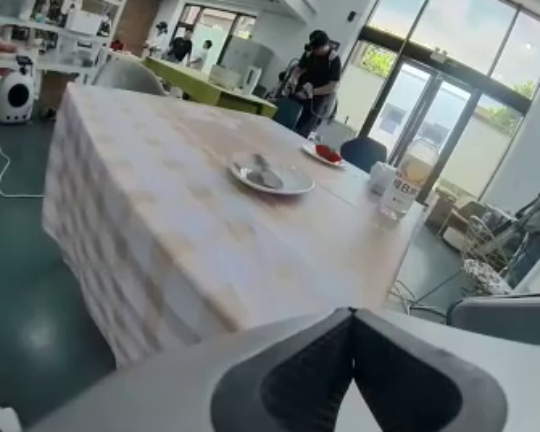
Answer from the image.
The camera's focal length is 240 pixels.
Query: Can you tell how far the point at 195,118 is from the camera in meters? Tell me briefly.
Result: It's 0.56 metres away.
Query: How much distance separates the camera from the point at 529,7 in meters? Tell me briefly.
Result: The point at 529,7 sits about 1.65 metres away.
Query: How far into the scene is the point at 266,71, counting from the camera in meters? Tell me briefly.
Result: That's 4.67 metres.
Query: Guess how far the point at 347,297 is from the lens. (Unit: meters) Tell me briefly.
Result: 0.22 metres or so.
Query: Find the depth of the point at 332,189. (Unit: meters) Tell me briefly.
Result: Roughly 0.48 metres.
